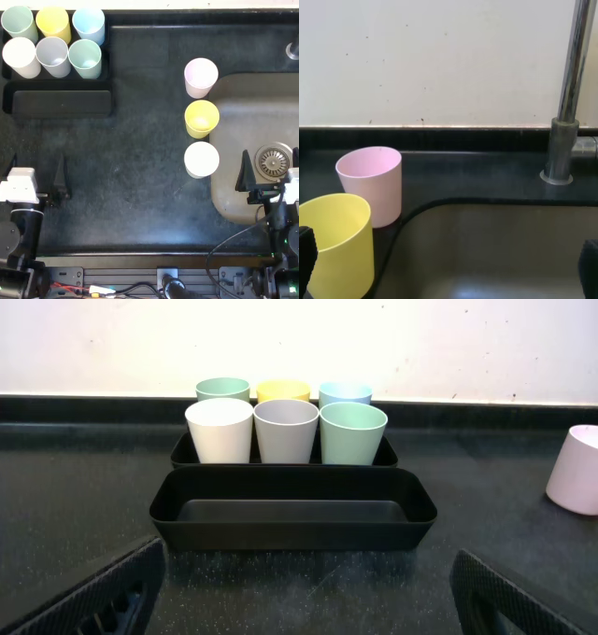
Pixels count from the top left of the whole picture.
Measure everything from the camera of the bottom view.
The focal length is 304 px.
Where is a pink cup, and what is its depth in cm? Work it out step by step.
Position in the image: (575, 469)
Edge pixels: (572, 427), (572, 511)
Span in the image = 511 - 427 = 84 px
True span ≈ 9.5 cm
Depth = focal length · true span / span in the image = 304 · 9.5 / 84 = 34.4 cm
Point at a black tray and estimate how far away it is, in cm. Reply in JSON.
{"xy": [292, 509], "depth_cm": 33.6}
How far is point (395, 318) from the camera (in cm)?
42.1
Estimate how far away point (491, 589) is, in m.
0.078
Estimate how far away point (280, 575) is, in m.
0.269
